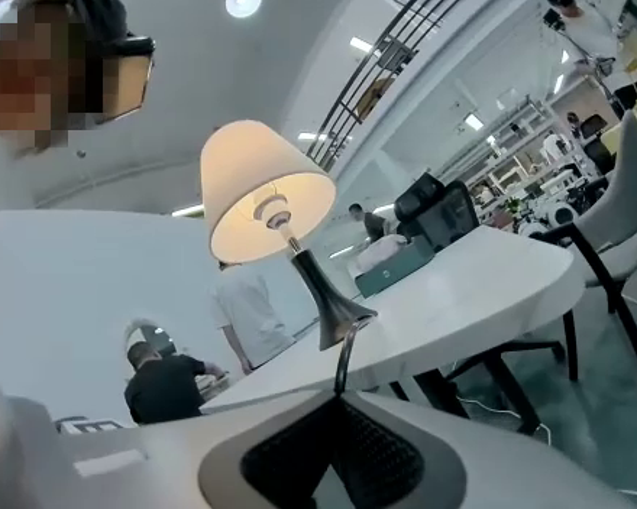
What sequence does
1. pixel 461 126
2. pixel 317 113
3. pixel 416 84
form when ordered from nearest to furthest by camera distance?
pixel 416 84
pixel 461 126
pixel 317 113

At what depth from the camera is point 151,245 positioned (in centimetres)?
201.5

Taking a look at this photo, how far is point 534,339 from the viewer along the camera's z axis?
80.5 centimetres

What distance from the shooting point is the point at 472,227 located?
1.004 metres

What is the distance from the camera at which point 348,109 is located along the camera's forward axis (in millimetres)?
3414

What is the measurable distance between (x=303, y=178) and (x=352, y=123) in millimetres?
3954

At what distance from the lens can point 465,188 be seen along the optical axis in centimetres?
101.0

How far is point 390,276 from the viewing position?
61.5cm

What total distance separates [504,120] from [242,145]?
336.1 cm

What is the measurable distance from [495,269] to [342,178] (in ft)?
12.983

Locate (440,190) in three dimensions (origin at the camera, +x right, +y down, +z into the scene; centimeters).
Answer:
(69.3, -39.1, 114.3)

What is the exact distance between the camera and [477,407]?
695 mm

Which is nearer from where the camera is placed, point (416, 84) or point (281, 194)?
point (281, 194)

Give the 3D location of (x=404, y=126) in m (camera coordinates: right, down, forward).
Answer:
(1.184, -1.886, 2.846)

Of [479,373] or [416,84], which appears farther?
[416,84]

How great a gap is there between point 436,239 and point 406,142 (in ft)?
9.127

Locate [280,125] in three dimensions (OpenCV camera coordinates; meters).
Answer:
(-0.975, -3.163, 5.091)

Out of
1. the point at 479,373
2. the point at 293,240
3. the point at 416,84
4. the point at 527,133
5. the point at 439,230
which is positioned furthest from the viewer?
the point at 416,84

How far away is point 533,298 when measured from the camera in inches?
2.49

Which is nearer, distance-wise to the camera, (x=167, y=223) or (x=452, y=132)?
(x=167, y=223)

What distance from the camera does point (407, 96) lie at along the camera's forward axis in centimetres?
250.6

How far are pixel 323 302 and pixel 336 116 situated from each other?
4.383m

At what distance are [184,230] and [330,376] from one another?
260.2cm
